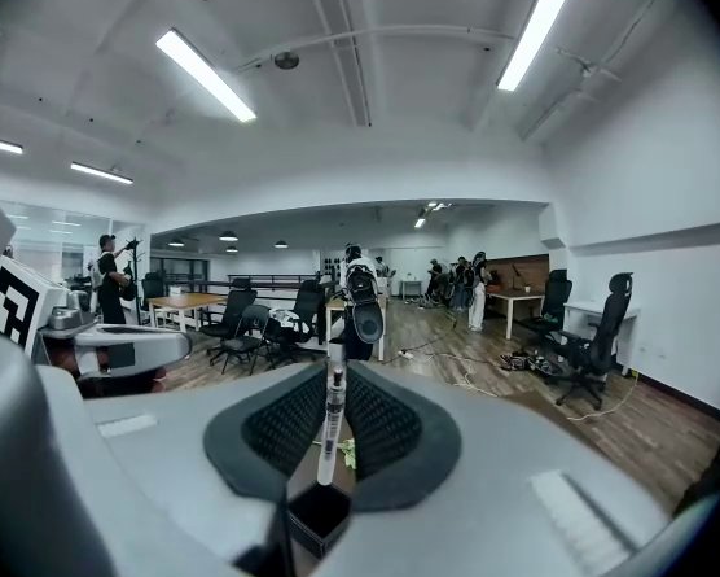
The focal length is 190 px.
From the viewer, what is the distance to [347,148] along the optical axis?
250.2 centimetres

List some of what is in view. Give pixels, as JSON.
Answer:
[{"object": "black square pen holder", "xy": [316, 520]}, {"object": "slim white pen", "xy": [332, 414]}]

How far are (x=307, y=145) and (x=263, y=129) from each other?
3.135 ft

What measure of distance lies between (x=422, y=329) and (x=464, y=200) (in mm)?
2497

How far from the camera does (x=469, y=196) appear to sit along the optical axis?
2.390m

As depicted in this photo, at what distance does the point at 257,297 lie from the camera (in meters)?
2.863

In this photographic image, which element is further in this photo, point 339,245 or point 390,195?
point 339,245

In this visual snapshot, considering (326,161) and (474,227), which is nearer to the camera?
(326,161)

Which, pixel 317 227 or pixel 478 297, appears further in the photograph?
pixel 317 227

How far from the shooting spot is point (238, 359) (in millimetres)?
2304

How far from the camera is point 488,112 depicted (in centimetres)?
174.7

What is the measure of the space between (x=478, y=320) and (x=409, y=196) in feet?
9.106

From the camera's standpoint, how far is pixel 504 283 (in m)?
3.963

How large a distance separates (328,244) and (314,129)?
328.5cm

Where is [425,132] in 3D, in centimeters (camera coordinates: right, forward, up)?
(103.7, 235.6, 226.9)

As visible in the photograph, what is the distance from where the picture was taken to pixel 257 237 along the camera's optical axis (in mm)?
4937

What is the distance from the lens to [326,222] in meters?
5.350

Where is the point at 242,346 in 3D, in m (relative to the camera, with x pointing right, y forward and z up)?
(-1.253, 1.893, -0.663)
